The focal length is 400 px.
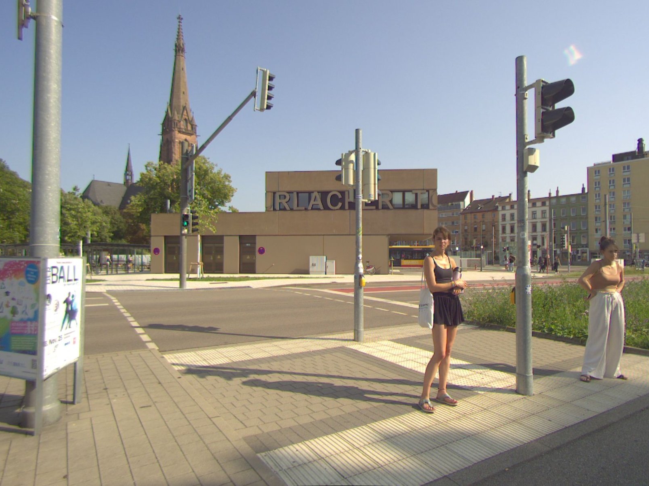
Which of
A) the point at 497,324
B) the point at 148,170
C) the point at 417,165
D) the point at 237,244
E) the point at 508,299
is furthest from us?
the point at 148,170

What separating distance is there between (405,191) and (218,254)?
15.0m

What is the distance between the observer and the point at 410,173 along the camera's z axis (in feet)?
95.7

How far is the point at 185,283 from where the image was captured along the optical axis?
1841 centimetres

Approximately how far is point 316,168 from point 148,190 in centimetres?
5936

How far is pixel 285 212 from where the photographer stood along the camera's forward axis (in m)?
30.4

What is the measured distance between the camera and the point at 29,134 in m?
3.18

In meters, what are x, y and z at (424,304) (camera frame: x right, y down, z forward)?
(0.97, 0.58, 3.81)

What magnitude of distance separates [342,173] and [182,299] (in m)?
6.85

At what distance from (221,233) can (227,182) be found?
4808 centimetres

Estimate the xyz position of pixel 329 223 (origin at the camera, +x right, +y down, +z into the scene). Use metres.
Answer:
(0.41, -1.41, 29.93)

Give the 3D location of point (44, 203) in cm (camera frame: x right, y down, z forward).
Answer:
(-220, -30, 327)

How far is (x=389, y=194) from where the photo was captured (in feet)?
96.9

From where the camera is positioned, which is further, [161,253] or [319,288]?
[161,253]

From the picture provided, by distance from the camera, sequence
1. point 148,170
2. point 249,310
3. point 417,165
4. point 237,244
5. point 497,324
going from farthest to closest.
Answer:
point 148,170, point 237,244, point 417,165, point 249,310, point 497,324

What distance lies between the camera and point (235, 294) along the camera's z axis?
42.6 feet

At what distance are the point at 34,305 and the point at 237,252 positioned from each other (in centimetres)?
2820

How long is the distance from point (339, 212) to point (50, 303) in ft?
88.3

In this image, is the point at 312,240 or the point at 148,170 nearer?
the point at 312,240

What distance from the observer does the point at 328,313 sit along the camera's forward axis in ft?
31.6

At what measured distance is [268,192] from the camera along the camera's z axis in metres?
30.6

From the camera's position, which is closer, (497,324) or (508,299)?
(508,299)

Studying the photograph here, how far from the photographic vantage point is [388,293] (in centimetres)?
1420
